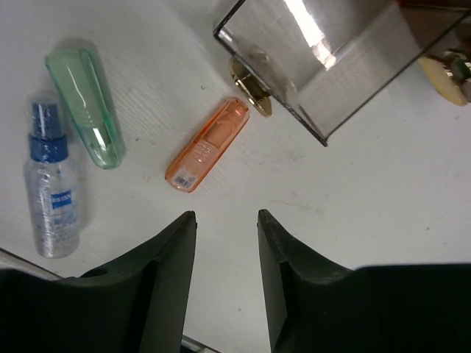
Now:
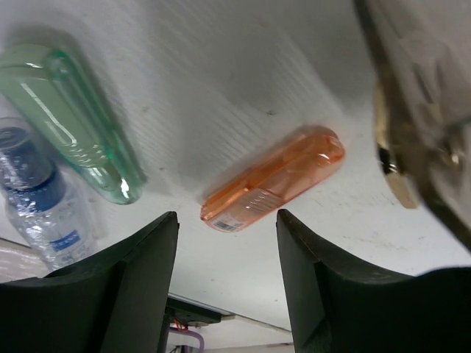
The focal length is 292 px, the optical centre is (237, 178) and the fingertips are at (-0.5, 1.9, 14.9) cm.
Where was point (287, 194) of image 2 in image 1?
[222, 144]
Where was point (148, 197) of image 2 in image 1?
[126, 165]
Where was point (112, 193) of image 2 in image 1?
[103, 154]
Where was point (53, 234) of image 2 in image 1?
[56, 186]
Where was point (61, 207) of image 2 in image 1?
[66, 164]
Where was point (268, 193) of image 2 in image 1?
[210, 144]
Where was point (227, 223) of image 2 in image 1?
[183, 178]
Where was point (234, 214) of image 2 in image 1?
[187, 167]
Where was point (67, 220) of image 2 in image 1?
[67, 178]
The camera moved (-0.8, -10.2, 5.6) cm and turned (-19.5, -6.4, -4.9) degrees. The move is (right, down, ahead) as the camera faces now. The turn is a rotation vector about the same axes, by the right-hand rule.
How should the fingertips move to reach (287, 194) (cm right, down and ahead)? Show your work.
In image 1: (222, 144)
Lens distortion: small
With the camera's turn undone = (222, 144) rotated by (19.5, 6.4, 4.9) degrees = (263, 35)
Shift in y = 35 - 194 = -159 px
Pixels from centre = 35 - 178 = -143 px
Depth = (focal length * move down - pixels from centre * move ahead) / shift = (292 * (-10.2) - (-143) * 5.6) / (-159) = (-2978.4 - (-800.8)) / (-159) = -2177.6 / (-159) = 13.7 cm
Right of the camera = (x - centre x) * depth / focal length = (287 - 237) * 13.7 / 292 = 2.3 cm
Down from the camera = (y - centre y) * depth / focal length = (194 - 178) * 13.7 / 292 = 0.8 cm
From the fingertips = (right, down, depth) - fingertips = (2.3, 0.8, 13.7) - (-0.5, 1.9, 14.9) = (2.8, -1.1, -1.2) cm
Would the fingertips close on that exact spot? maybe
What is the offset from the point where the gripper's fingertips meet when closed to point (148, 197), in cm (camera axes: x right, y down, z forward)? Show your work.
In image 1: (126, 165)
Lens distortion: small
With the camera's turn undone = (126, 165) rotated by (19.5, 6.4, 4.9) degrees = (161, 53)
Shift in y = 53 - 197 = -144 px
Pixels from centre = 53 - 178 = -125 px
Depth = (focal length * move down - pixels from centre * move ahead) / shift = (292 * (-10.2) - (-125) * 5.6) / (-144) = (-2978.4 - (-700)) / (-144) = -2278.4 / (-144) = 15.8 cm
Right of the camera = (x - centre x) * depth / focal length = (148 - 237) * 15.8 / 292 = -4.8 cm
Down from the camera = (y - centre y) * depth / focal length = (197 - 178) * 15.8 / 292 = 1.0 cm
From the fingertips = (right, down, depth) - fingertips = (-4.8, 1.0, 15.8) - (-0.5, 1.9, 14.9) = (-4.3, -0.9, 0.9) cm
Would the fingertips close on that exact spot? maybe
